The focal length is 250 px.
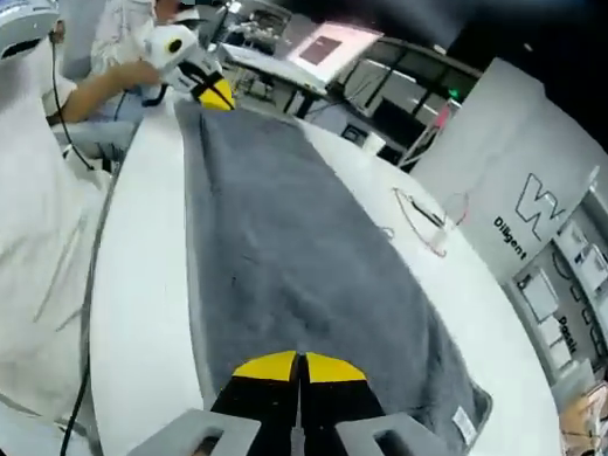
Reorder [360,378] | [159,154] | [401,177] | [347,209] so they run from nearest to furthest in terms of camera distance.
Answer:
[360,378], [159,154], [347,209], [401,177]

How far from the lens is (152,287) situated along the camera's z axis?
0.503ft

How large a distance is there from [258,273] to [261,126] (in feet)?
1.283

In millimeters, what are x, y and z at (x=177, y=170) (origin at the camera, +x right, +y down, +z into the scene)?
(-150, -71, 262)

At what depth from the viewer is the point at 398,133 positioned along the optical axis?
314.6 cm

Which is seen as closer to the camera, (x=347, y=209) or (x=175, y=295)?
(x=175, y=295)

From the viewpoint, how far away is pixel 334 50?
583 millimetres

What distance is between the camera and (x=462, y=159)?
7.297ft

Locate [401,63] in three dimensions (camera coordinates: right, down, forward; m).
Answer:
(1.802, -3.006, 3.526)

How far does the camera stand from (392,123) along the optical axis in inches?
128.97

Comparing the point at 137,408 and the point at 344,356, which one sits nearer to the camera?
the point at 137,408

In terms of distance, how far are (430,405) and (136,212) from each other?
345 mm

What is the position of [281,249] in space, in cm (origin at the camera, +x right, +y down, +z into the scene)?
(-2.3, 2.2, 25.1)

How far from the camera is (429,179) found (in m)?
2.523

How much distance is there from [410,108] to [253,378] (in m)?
4.338

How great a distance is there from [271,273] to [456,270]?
528 millimetres

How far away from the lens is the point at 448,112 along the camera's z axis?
2.255m

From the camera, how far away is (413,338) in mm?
252

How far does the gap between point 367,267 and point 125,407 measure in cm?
29.8

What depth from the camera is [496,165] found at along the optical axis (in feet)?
6.464

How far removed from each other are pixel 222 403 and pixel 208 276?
0.134 metres

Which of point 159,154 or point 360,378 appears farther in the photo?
point 159,154

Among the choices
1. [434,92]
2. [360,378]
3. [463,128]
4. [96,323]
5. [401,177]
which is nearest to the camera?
[360,378]
